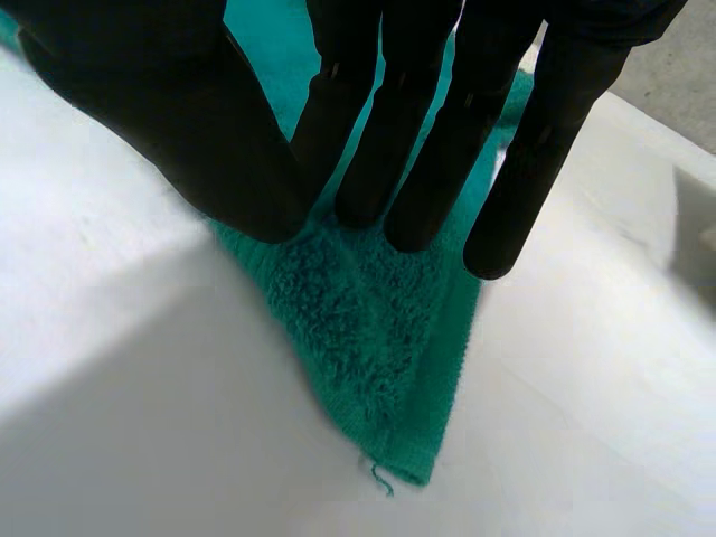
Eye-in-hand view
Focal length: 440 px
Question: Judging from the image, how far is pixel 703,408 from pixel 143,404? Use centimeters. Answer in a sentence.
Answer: The vector from pixel 703,408 to pixel 143,404 has a length of 20.1 centimeters.

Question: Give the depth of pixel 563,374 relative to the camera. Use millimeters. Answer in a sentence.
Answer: From the viewpoint of this photo, pixel 563,374 is 156 millimeters away.

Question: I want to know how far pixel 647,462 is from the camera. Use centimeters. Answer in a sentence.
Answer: The z-distance from the camera to pixel 647,462 is 14.2 centimeters.

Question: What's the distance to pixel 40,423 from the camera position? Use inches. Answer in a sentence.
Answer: From the viewpoint of this photo, pixel 40,423 is 3.4 inches away.

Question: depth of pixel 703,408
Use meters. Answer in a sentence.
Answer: Measured from the camera, pixel 703,408 is 0.173 meters away.

